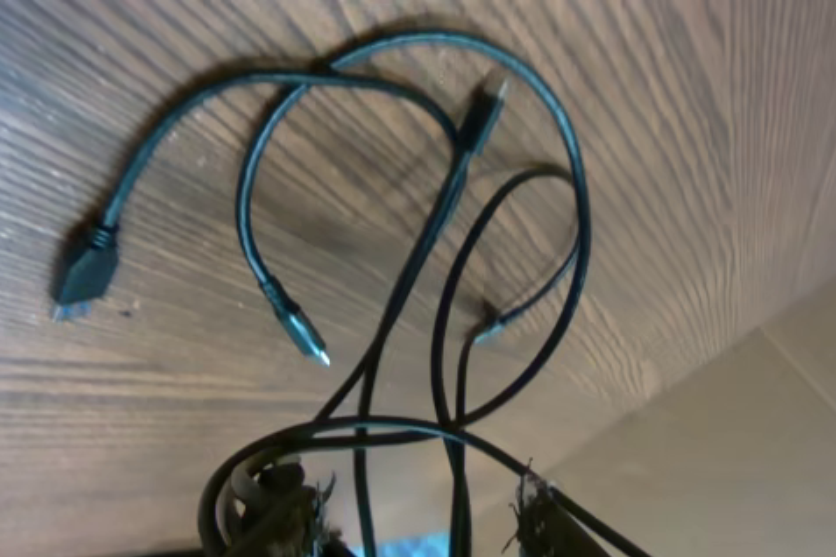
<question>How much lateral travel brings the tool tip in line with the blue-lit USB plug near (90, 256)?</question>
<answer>left by 0.107 m</answer>
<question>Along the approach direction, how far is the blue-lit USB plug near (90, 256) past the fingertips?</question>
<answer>0.098 m</answer>
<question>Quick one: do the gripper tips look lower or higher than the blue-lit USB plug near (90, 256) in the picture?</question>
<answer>lower</answer>
